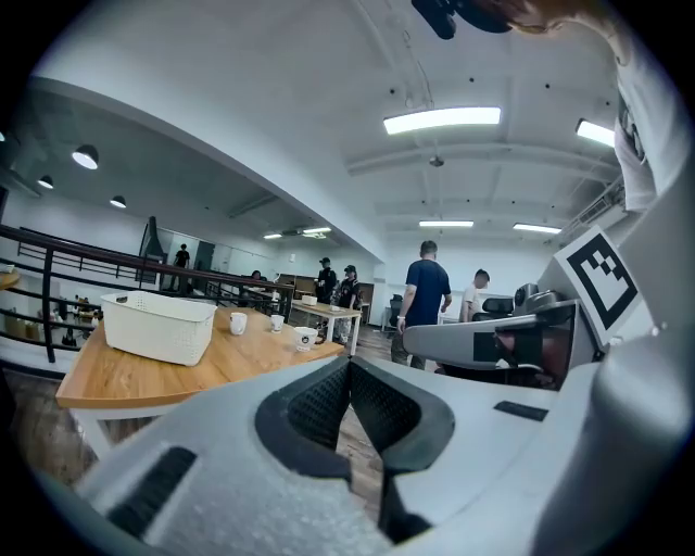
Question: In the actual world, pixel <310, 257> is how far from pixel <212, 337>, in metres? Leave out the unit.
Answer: 5.95

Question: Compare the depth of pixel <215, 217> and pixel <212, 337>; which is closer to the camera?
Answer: pixel <212, 337>

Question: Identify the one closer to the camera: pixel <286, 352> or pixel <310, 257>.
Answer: pixel <286, 352>

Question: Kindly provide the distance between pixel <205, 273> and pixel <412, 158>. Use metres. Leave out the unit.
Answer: 3.42

